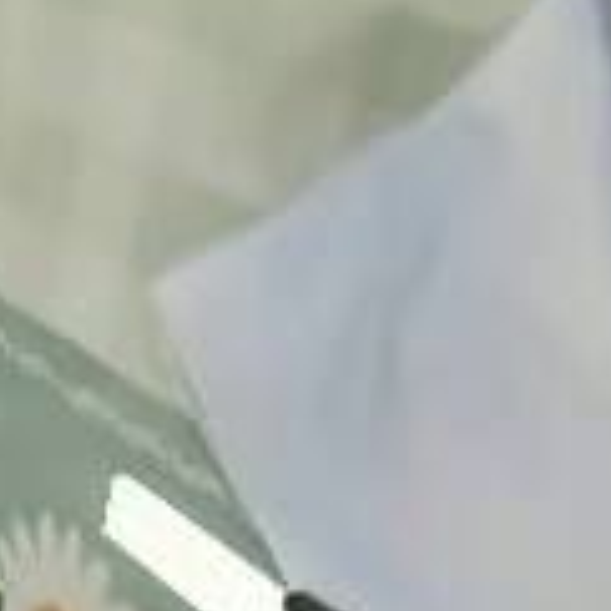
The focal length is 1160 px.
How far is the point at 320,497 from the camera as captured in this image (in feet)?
1.20

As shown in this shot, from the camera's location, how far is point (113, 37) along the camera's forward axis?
41.3 cm

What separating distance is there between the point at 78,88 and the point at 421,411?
0.19m

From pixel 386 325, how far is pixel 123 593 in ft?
0.57

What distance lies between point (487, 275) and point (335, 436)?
0.07 m

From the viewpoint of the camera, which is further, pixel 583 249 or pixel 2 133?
pixel 2 133

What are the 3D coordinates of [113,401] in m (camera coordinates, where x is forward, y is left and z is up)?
(0.437, 0.073, -0.036)

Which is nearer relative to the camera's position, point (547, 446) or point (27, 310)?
point (547, 446)

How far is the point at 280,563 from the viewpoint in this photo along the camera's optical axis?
0.38 m

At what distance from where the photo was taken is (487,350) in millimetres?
319

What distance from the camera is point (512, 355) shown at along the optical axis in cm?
31.4

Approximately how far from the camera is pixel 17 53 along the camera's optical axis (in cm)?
45.6

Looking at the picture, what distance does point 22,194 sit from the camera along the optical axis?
465 millimetres

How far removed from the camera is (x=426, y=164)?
32.7 centimetres

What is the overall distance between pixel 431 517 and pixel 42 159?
0.709 ft

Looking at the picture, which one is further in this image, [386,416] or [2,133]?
[2,133]

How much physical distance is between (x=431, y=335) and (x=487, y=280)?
0.02 m

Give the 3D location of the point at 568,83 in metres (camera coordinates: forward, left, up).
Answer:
(0.289, -0.060, 0.051)

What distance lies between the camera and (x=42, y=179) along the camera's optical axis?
45.3 cm

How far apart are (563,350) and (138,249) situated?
6.70 inches

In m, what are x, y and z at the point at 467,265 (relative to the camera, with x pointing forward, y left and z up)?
(0.321, -0.042, 0.010)
